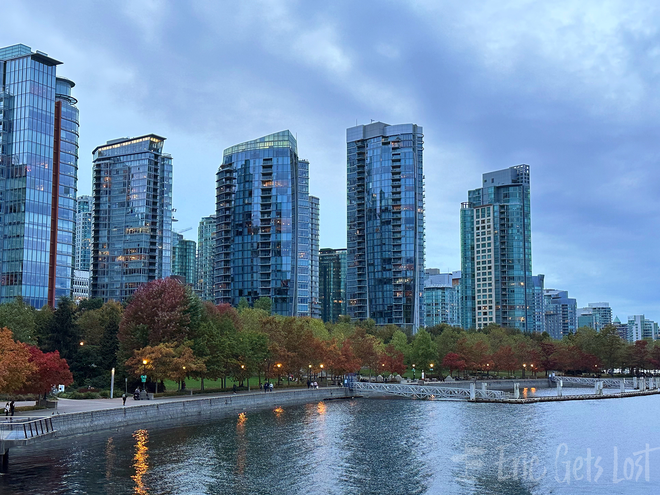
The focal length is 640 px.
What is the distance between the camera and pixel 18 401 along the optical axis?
72.9 m

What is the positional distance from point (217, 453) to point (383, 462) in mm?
14115

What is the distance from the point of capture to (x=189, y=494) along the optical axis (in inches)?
1587

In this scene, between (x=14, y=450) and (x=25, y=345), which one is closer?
(x=14, y=450)

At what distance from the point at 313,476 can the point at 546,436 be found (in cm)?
3248

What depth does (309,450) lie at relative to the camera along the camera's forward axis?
5684cm

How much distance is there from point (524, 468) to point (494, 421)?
30.0m

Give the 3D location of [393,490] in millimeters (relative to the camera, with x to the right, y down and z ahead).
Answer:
(4247, 16227, 42562)

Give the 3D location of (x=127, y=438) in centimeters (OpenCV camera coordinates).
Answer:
(-1903, 1795, 5975)

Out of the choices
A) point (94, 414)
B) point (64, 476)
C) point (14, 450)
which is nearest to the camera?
point (64, 476)

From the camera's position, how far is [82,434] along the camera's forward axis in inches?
2381

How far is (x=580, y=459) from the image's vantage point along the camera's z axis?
54562 mm

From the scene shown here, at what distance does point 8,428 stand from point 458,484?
3309 centimetres

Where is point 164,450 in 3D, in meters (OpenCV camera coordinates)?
(-14.19, 17.39, 54.59)

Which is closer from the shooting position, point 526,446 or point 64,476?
point 64,476

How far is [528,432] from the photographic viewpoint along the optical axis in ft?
230

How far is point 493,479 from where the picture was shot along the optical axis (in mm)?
45938

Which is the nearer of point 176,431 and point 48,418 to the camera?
point 48,418

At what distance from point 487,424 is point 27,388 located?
5180cm

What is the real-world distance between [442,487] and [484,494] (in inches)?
125

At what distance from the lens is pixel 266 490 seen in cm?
4200

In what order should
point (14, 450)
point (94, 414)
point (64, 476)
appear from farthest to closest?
point (94, 414) > point (14, 450) > point (64, 476)

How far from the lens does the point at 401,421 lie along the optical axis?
259ft
